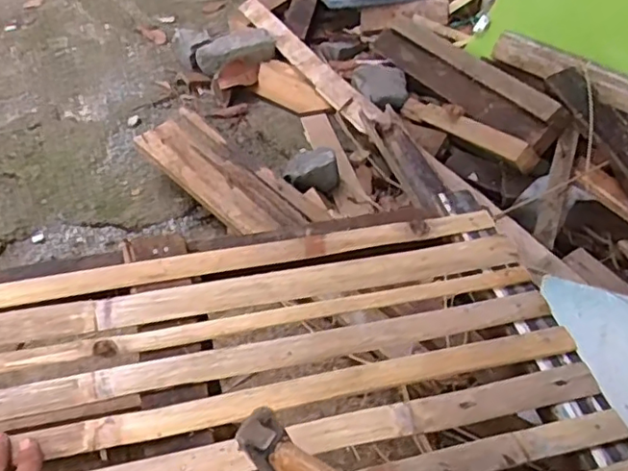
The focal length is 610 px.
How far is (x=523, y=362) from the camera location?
55.2cm

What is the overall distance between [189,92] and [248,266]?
0.872 m

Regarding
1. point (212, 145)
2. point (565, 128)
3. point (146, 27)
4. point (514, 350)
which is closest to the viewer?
point (514, 350)

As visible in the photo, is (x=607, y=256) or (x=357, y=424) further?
(x=607, y=256)

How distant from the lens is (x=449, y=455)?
19.27 inches

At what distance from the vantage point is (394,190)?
1.147 metres

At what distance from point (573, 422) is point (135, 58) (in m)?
1.309

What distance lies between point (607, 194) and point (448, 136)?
294 millimetres

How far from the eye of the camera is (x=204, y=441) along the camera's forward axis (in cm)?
48.8

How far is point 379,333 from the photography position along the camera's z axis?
1.826 ft

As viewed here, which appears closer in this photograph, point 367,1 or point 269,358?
point 269,358

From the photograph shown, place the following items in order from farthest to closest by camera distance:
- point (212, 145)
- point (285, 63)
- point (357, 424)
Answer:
point (285, 63) → point (212, 145) → point (357, 424)

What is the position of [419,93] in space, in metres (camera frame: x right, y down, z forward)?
(0.227, -0.305, 1.309)

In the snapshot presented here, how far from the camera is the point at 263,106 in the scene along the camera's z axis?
4.425ft

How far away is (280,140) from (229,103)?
0.163m

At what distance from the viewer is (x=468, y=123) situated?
1.109m

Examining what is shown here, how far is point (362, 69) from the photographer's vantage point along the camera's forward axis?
4.444ft

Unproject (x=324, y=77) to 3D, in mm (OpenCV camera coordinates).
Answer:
(23, -352, 1348)

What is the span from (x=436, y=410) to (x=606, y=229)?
68.0cm

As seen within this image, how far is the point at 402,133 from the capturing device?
115.5 centimetres

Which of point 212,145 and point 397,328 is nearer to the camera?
point 397,328

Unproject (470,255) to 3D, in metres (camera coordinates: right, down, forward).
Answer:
(0.160, 0.020, 0.627)

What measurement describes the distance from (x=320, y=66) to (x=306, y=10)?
0.241m
